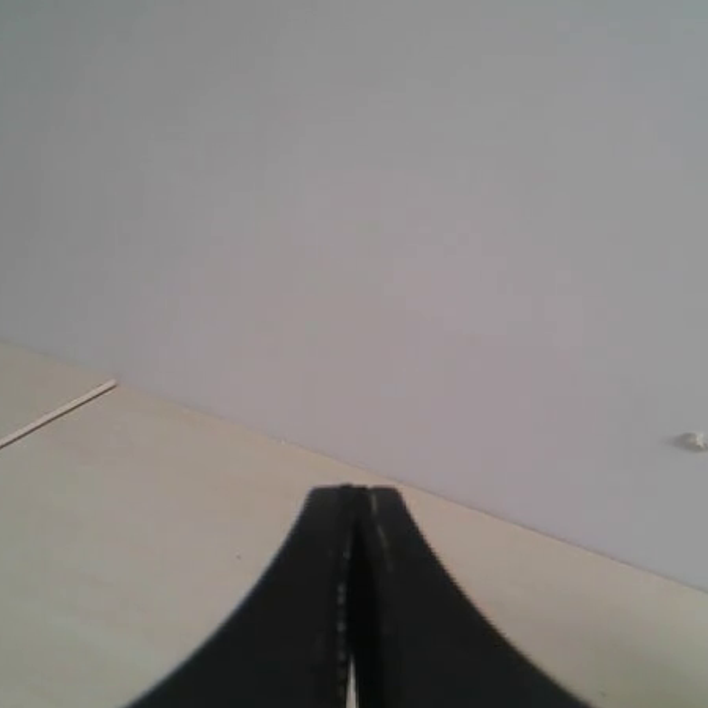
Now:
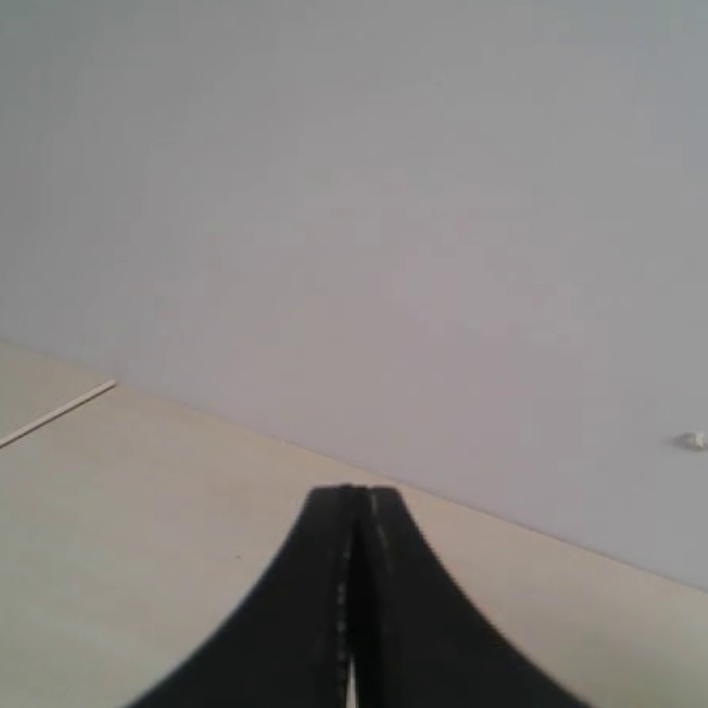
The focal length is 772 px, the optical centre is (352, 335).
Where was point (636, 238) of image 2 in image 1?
[636, 238]
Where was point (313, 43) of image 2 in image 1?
[314, 43]
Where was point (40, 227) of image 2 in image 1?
[40, 227]
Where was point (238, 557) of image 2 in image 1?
[238, 557]
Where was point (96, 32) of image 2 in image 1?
[96, 32]
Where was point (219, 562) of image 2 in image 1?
[219, 562]
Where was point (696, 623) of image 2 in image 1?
[695, 623]
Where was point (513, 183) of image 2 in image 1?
[513, 183]
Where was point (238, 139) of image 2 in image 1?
[238, 139]
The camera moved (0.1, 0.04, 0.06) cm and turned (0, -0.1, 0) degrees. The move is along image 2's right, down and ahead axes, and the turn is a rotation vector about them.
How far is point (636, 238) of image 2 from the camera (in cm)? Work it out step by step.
Match in image 1: (636, 238)
Lens distortion: small
With the camera's turn undone = (636, 238) rotated by (0, 0.1, 0) degrees = (638, 238)
Parallax in x = 638 - 636 = 2 px, too small to triangulate
Estimated depth: about 55.9 cm
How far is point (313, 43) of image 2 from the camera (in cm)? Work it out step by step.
Match in image 1: (314, 43)
Lens distortion: small
With the camera's turn undone = (314, 43) rotated by (0, 0.1, 0) degrees = (315, 43)
Parallax in x = 315 - 313 = 2 px, too small to triangulate
Estimated depth: about 57.0 cm
